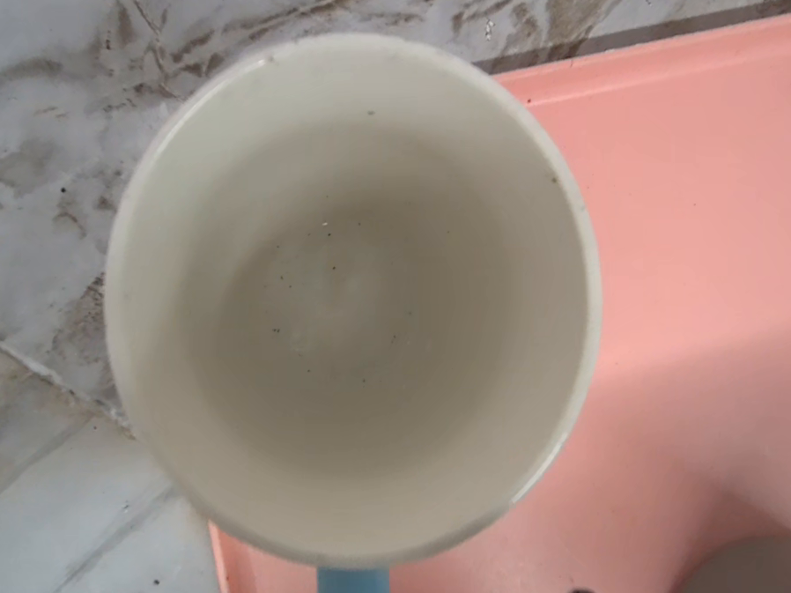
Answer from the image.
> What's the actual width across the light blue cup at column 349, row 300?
0.082 metres.
